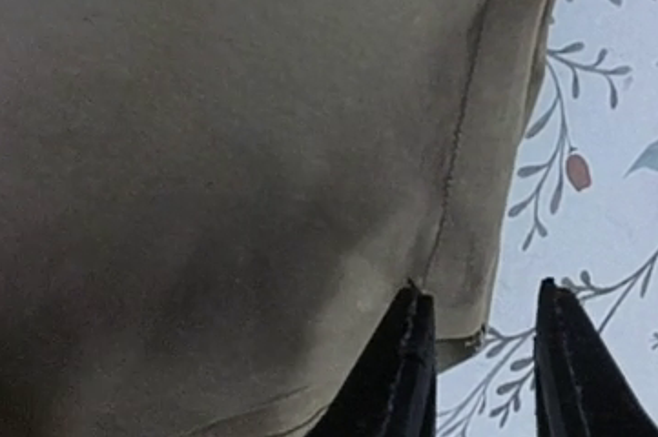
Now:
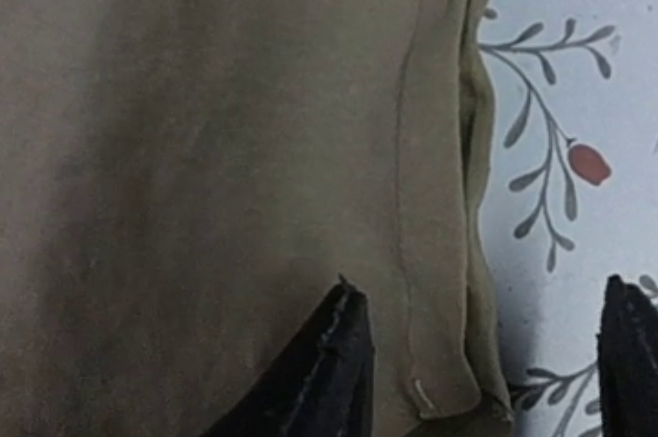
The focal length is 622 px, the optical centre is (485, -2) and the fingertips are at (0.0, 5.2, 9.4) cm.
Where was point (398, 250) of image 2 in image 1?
[443, 185]
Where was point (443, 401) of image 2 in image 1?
[448, 325]
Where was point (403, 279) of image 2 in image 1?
[440, 211]
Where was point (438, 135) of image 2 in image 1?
[512, 94]
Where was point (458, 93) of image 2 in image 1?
[530, 65]
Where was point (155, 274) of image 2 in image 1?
[158, 149]
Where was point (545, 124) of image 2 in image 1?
[559, 129]
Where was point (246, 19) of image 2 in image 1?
out of view
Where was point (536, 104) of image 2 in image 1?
[559, 110]
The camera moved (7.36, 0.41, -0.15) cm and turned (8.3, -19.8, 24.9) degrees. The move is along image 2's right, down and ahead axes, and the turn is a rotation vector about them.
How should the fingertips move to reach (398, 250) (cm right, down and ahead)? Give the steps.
Same point in image 1: (443, 185)
Lens distortion: large, but it mostly cancels out here
With the camera's turn undone = (443, 185) rotated by (-8.3, 19.8, -24.9) degrees = (777, 252)
Parallax in x = 777 - 398 = 379 px
Pixels from centre = 777 - 485 = 292 px
Depth = (focal length · move right - pixels from centre · move ahead) / parallax = (622 · 7.36 - 292 · (-0.15)) / 379 = (4577.92 - (-43.8)) / 379 = 4621.72 / 379 = 12.2 cm
Right of the camera ≈ -1.8 cm
Down from the camera ≈ 5.3 cm
Offset = (right, down, depth) - fingertips = (-1.8, 5.3, 12.2) - (0.0, 5.2, 9.4) = (-1.8, 0.1, 2.8) cm
Is that point where the fingertips would close? no
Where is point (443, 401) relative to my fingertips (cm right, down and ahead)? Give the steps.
Same point in image 1: (448, 325)
Lens distortion: large, but it mostly cancels out here
With the camera's turn undone = (448, 325) rotated by (-8.3, 19.8, -24.9) degrees = (863, 415)
Parallax in x = 863 - 443 = 420 px
Pixels from centre = 863 - 485 = 378 px
Depth = (focal length · move right - pixels from centre · move ahead) / parallax = (622 · 7.36 - 378 · (-0.15)) / 420 = (4577.92 - (-56.7)) / 420 = 4634.62 / 420 = 11.0 cm
Right of the camera ≈ -0.9 cm
Down from the camera ≈ 8.3 cm
Offset = (right, down, depth) - fingertips = (-0.9, 8.3, 11.0) - (0.0, 5.2, 9.4) = (-0.9, 3.1, 1.6) cm
Is that point where the fingertips would close? no
